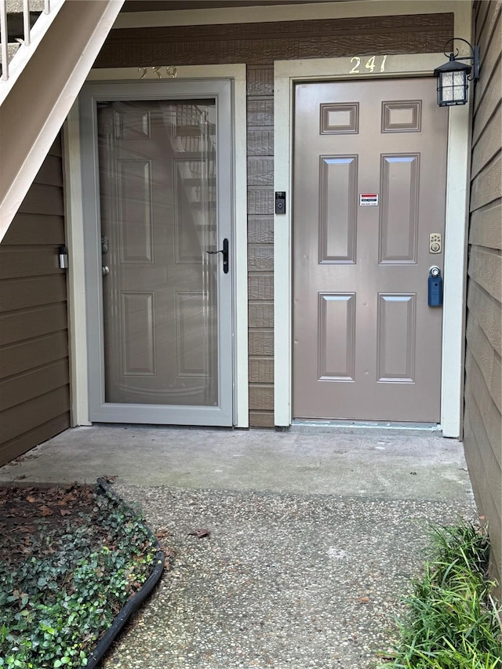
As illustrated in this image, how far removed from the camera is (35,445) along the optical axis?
12.7 ft

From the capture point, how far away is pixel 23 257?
3.72m

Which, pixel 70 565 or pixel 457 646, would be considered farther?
pixel 70 565

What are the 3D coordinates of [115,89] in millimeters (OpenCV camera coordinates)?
(-834, -1509, 4078)

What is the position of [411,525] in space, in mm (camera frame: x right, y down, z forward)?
(655, 782, 2703)

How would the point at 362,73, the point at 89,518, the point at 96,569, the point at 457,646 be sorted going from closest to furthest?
the point at 457,646 → the point at 96,569 → the point at 89,518 → the point at 362,73

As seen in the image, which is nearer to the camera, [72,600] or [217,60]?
[72,600]

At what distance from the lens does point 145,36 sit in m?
4.04

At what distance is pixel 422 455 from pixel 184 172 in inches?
86.8

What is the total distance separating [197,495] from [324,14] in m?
2.80

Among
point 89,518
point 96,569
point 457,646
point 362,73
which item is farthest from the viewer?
point 362,73

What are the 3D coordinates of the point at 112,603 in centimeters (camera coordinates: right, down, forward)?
(-44, 85, 208)

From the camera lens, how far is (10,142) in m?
2.05

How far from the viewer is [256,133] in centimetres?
400

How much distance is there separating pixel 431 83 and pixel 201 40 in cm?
139

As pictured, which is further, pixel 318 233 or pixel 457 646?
pixel 318 233

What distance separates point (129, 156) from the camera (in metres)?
4.17

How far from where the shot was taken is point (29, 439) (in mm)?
3811

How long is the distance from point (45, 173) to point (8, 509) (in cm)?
201

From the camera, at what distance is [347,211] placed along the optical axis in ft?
13.2

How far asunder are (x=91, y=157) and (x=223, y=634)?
3.06 meters

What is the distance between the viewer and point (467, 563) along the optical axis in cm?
212

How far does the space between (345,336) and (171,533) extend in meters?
1.86
